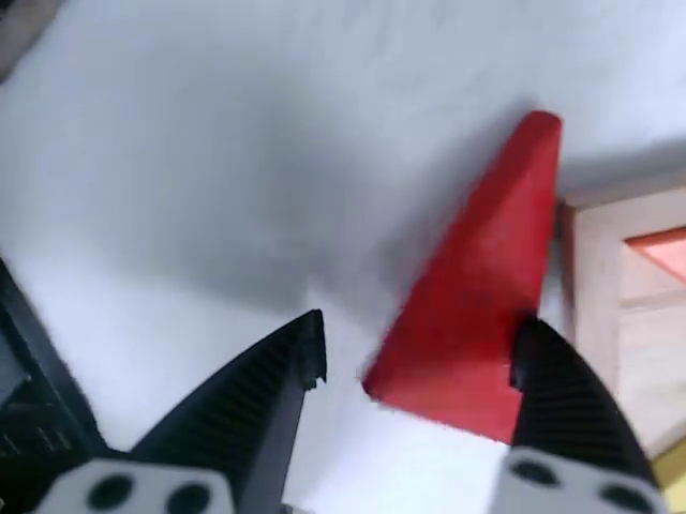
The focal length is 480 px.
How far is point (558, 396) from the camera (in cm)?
9.6
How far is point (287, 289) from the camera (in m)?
0.124
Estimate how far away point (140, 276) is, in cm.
12.4
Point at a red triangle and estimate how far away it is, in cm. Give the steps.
Pixel: (442, 366)
Edges: (434, 420), (522, 121)
Size in pixels = √((522 - 434)² + (420 - 121)²) = 312 px
Real size ≈ 7.7 cm
Depth = focal length · real size / size in pixels = 480 · 7.7 / 312 = 11.8 cm
